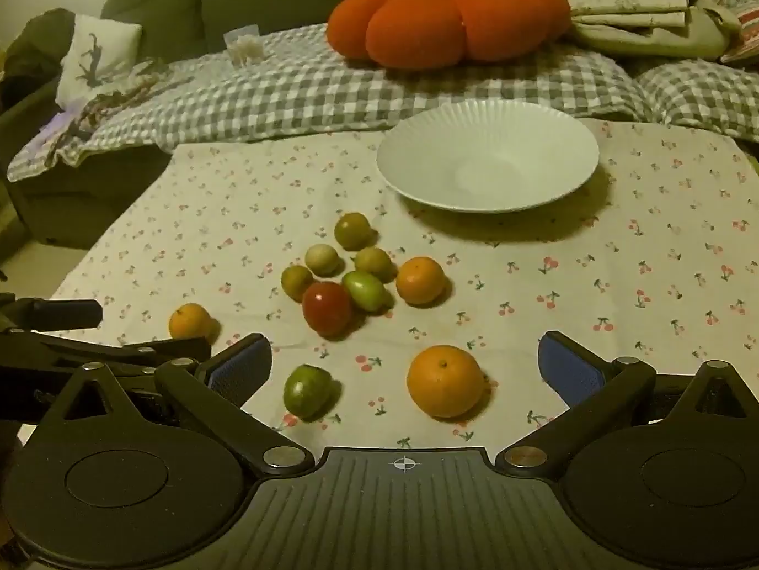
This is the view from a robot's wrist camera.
Query: To grasp the red tomato-like fruit seen at x=327, y=307, what opening width is needed? Tell me briefly.
Result: That'd be about 0.034 m.
Query: I'd like to know which is nearer the camera: the white ribbed plate seen at x=477, y=155 or the cherry-print cloth seen at x=673, y=263. Tell me briefly.
Result: I'd say the cherry-print cloth.
Query: How far away from the viewer does the smaller orange seen at x=189, y=320 sit? Tell me briefly.
Result: It's roughly 0.282 m from the lens.
Query: the depth at the red tomato-like fruit seen at x=327, y=307? Tell me briefly.
Result: 0.271 m or so.
